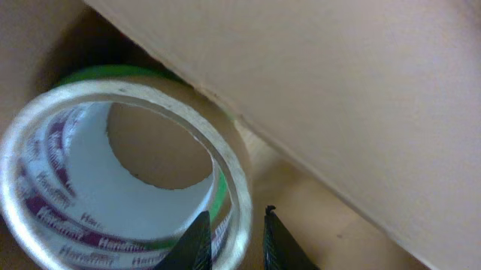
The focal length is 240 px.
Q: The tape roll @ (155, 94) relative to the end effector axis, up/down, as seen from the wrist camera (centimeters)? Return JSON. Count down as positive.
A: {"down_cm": -5}
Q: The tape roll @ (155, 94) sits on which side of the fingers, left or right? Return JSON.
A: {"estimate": "left"}
